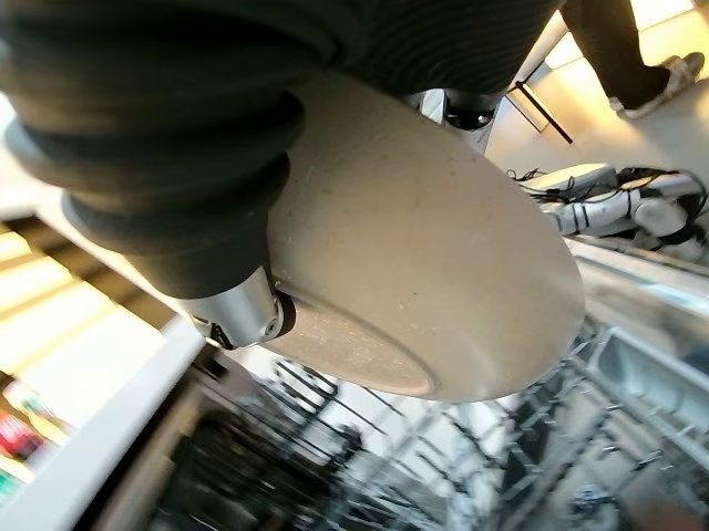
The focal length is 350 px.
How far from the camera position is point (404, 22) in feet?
0.20

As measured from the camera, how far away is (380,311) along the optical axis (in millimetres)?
101

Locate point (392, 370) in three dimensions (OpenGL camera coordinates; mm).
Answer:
(21, -33, -133)

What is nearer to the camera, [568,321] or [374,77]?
[374,77]

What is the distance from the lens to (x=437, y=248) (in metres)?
0.09

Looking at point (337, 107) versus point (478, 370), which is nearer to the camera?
point (337, 107)

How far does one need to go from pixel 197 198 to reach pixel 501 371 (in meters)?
0.11

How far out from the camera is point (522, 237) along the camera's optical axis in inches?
3.58

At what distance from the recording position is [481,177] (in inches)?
3.23

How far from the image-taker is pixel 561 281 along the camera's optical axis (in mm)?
105

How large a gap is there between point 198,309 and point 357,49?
6.7 cm

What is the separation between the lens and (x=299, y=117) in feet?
0.22

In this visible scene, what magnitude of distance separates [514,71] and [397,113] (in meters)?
0.03

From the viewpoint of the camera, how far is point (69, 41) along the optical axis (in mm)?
44

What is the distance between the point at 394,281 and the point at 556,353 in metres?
0.07

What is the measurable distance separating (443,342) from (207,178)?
8.1 cm

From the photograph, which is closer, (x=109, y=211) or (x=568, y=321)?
(x=109, y=211)

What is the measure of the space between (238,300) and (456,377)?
0.08 metres

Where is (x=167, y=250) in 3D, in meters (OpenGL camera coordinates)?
(-0.033, 0.006, -0.068)

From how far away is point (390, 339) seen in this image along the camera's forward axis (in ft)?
0.35

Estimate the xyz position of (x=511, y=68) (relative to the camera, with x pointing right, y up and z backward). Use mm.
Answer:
(40, 49, -81)
